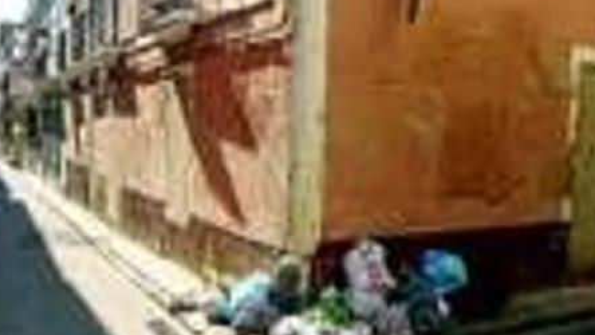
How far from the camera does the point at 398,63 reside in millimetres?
9284

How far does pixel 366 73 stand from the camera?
9087mm

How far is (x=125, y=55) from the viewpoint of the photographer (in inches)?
649

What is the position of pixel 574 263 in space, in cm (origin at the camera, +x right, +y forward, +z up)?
(288, 1124, -100)

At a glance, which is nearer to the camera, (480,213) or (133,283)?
(480,213)

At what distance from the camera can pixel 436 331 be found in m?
8.71

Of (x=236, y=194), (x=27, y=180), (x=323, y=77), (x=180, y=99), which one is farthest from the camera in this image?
(x=27, y=180)

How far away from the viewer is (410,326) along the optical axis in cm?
861

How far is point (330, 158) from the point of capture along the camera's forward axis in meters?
8.91

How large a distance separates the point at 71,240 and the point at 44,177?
18.6 metres

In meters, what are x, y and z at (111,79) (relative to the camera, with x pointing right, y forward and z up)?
(-3.04, 18.16, 1.44)

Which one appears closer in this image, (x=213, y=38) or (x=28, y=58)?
(x=213, y=38)

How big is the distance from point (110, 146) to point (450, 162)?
1033 cm

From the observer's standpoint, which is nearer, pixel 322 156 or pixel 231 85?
pixel 322 156

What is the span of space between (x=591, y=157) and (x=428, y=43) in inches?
110

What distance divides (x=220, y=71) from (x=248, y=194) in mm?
1564

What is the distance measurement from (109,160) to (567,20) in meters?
10.6

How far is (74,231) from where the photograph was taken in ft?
61.0

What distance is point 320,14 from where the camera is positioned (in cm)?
882

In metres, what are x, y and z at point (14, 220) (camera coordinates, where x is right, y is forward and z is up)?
(-5.37, 21.07, -1.01)

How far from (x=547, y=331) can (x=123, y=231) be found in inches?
371

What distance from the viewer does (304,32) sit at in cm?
890

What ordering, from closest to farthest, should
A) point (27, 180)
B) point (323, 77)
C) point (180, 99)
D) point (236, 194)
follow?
point (323, 77)
point (236, 194)
point (180, 99)
point (27, 180)
